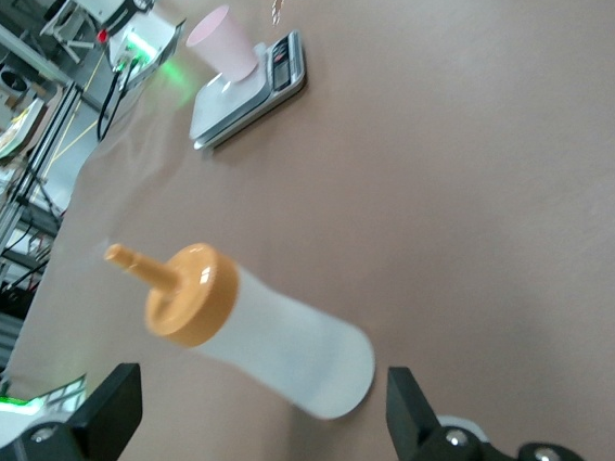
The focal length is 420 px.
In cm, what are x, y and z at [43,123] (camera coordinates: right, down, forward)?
(-113.3, -46.2, 174.8)

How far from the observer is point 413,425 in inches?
4.59

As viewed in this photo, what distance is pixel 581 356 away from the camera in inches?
9.31

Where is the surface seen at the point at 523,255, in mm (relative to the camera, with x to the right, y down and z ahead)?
(144, 17, 282)

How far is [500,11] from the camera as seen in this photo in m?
0.415

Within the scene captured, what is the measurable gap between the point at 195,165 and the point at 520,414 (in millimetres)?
540

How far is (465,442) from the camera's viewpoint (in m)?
0.103

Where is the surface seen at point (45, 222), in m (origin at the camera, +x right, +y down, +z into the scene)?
(-0.976, -0.028, 1.520)

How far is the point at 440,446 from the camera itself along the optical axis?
4.05 inches

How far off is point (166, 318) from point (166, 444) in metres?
0.244

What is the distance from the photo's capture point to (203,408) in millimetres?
382

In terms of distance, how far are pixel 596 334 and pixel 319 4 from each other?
2.063 ft

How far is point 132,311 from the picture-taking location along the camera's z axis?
53.9 centimetres

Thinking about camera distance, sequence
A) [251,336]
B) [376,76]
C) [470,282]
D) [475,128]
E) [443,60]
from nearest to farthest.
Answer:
[251,336]
[470,282]
[475,128]
[443,60]
[376,76]

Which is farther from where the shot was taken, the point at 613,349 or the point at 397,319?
the point at 397,319

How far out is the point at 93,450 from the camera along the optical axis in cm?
11.4

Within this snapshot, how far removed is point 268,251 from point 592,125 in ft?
0.973

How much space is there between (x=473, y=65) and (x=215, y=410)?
15.70 inches

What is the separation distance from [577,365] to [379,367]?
12.1cm

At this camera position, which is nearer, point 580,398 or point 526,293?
point 580,398

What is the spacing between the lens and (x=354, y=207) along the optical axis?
39.8 cm

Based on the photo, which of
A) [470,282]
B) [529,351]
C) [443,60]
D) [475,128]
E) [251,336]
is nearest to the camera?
[251,336]

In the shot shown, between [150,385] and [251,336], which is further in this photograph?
[150,385]
